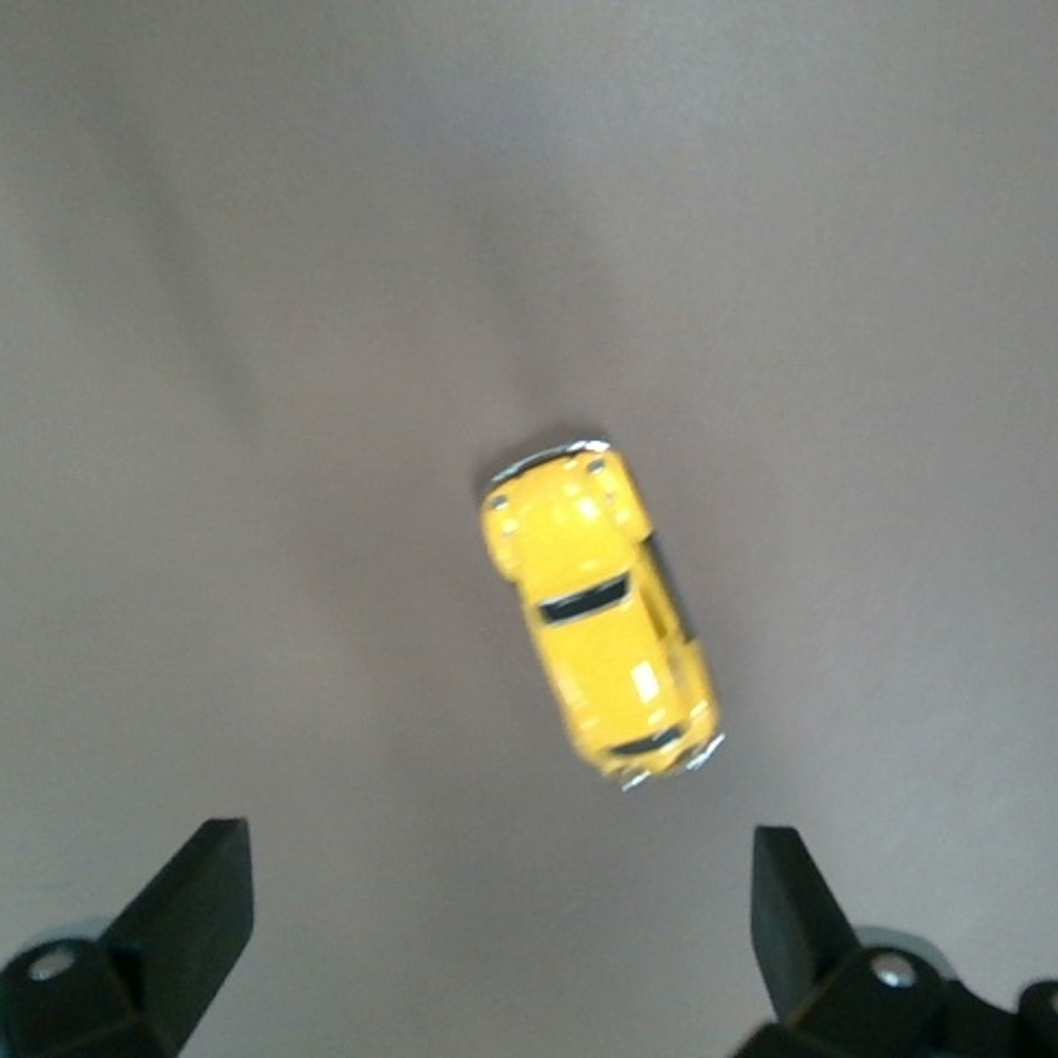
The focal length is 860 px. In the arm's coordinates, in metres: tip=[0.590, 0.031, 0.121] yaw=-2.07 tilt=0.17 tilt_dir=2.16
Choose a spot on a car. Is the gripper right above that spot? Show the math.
Car: pixel (600, 611)
Where the gripper would land: (549, 654)
Gap right in the picture ≈ 0.015 m
Gap up in the picture ≈ 0.014 m
Picture right, in the arm's axes = (cos(yaw), sin(yaw)) = (cos(-2.07), sin(-2.07)) = (-0.479, -0.878)
Picture up, in the arm's axes = (-sin(yaw), cos(yaw)) = (0.878, -0.479)
Move = gap right × picture right + gap up × picture up = 0.015 × (-0.479, -0.878) + 0.014 × (0.878, -0.479) = (0.005, -0.020) m
Goal = tip + move = (0.590, 0.031) + (0.005, -0.020) = (0.595, 0.011) m
Length of the move = √(0.005² + (-0.020)²) = 0.021 m
Lined up (within 0.02 m)? 0.021 ≥ 0.02, so no
